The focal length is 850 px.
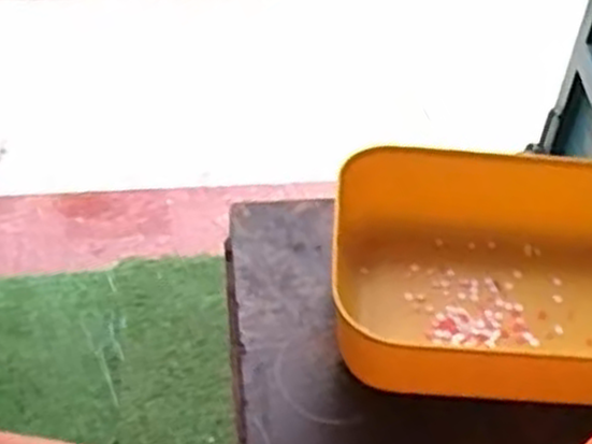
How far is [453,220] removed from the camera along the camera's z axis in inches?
19.97

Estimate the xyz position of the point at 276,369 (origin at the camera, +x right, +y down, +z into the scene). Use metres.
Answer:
(-0.010, 0.076, 0.445)

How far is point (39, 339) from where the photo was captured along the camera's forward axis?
1476mm

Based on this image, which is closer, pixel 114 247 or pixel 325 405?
pixel 325 405

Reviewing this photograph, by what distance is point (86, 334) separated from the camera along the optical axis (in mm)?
1456

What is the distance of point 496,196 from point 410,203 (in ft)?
0.168

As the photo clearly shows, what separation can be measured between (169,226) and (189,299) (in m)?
0.251

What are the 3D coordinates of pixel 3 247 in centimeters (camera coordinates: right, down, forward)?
(-56.5, 4.9, 169.4)

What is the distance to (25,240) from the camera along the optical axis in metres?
1.693

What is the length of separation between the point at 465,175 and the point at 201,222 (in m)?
1.250

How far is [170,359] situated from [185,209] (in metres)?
0.393

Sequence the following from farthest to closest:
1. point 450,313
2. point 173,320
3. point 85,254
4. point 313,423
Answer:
1. point 85,254
2. point 173,320
3. point 450,313
4. point 313,423

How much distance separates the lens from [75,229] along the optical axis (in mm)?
1687

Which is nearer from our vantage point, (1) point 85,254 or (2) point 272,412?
(2) point 272,412

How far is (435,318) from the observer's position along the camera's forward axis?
47.3cm

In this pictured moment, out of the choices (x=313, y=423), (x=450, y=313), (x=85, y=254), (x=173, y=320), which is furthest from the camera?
(x=85, y=254)

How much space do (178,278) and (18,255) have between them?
0.374 m

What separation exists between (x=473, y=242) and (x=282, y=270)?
0.119m

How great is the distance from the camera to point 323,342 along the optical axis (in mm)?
457

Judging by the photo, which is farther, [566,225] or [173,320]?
[173,320]

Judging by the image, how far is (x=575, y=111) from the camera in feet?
4.657

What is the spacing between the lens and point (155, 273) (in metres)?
1.556

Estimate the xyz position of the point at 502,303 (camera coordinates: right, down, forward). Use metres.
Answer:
(0.117, 0.047, 0.480)
